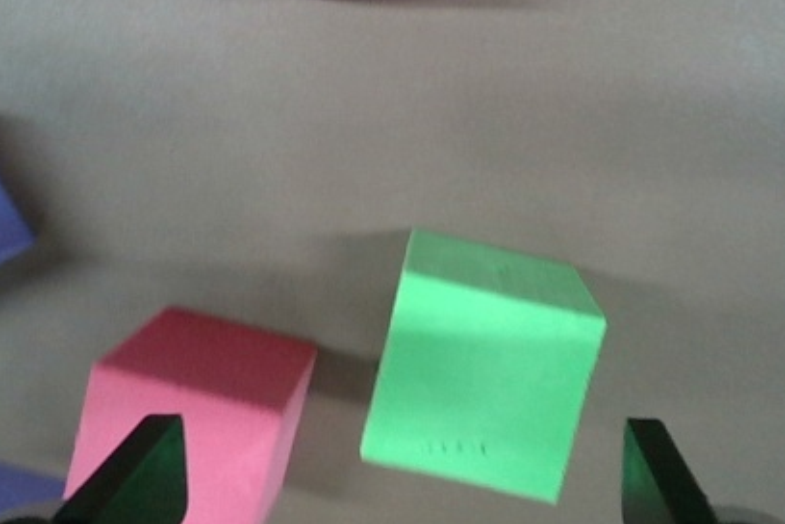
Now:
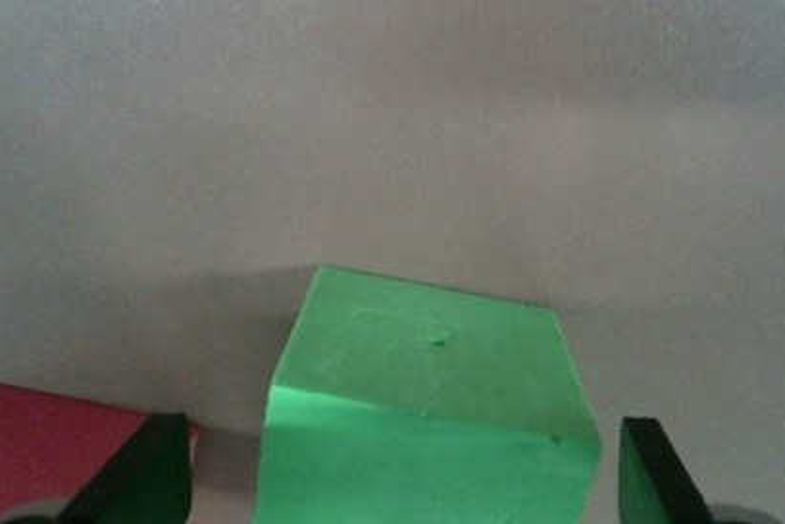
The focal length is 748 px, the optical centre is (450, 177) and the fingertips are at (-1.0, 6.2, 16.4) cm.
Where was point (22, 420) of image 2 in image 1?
[202, 327]
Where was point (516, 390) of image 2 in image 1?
[550, 295]
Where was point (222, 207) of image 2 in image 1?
[349, 187]
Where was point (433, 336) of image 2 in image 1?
[496, 267]
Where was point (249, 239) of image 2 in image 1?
[366, 210]
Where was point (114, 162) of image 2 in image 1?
[278, 155]
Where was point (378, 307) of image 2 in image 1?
[456, 250]
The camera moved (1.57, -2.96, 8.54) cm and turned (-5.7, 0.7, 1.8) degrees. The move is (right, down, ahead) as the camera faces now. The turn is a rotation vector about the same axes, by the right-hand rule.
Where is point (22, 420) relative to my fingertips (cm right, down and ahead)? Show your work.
Same point in image 1: (202, 327)
Lens distortion: small
Without the rotation = (202, 327) rotated by (5.7, -0.7, -1.8) degrees = (199, 259)
Disparity in x = 199 − 22 = 177 px
Pixels from centre = 199 − 450 = -251 px
Depth = (focal length × move right − pixels from centre × move ahead) ÷ disparity = (748 × 1.57 − (-251) × 8.54) ÷ 177 = (1174.36 − (-2143.54)) ÷ 177 = 3317.9 ÷ 177 = 18.7 cm
Right of the camera = (x − centre x) × depth ÷ focal length = (22 − 450) × 18.7 ÷ 748 = -10.7 cm
Down from the camera = (y − centre y) × depth ÷ focal length = (420 − 177) × 18.7 ÷ 748 = 6.1 cm
From the fingertips = (right, down, depth) − fingertips = (-10.7, 6.1, 18.7) − (-1.0, 6.2, 16.4) = (-9.7, -0.1, 2.3) cm
Between the fingers? no
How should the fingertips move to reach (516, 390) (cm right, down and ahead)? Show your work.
Same point in image 1: (550, 295)
Lens distortion: small
Without the rotation = (550, 295) rotated by (5.7, -0.7, -1.8) degrees = (542, 217)
Disparity in y = 217 − 390 = -173 px
Pixels from centre = 217 − 177 = 40 px
Depth = (focal length × move down − pixels from centre × move ahead) ÷ disparity = (748 × (-2.96) − 40 × 8.54) ÷ (-173) = (-2214.08 − 341.6) ÷ (-173) = -2555.68 ÷ (-173) = 14.8 cm
Right of the camera = (x − centre x) × depth ÷ focal length = (516 − 450) × 14.8 ÷ 748 = 1.3 cm
Down from the camera = (y − centre y) × depth ÷ focal length = (390 − 177) × 14.8 ÷ 748 = 4.2 cm
From the fingertips = (right, down, depth) − fingertips = (1.3, 4.2, 14.8) − (-1.0, 6.2, 16.4) = (2.3, -2.0, -1.6) cm
Between the fingers? no
